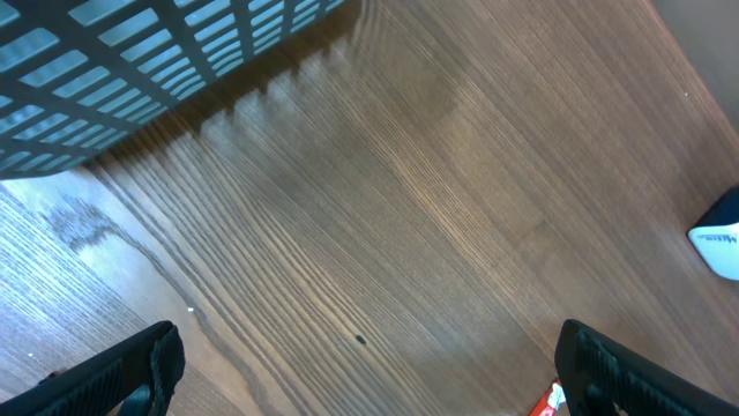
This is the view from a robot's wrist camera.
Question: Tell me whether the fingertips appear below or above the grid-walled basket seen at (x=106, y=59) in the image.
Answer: In the image, the fingertips are below the grid-walled basket seen at (x=106, y=59).

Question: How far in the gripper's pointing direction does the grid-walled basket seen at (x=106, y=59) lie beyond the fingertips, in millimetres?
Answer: About 122 millimetres.

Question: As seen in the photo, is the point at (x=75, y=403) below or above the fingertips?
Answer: In the photo, the point at (x=75, y=403) is below the fingertips.

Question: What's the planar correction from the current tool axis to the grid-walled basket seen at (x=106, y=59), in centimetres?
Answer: It's 12.7 centimetres left and 5.8 centimetres up in the gripper's frame.

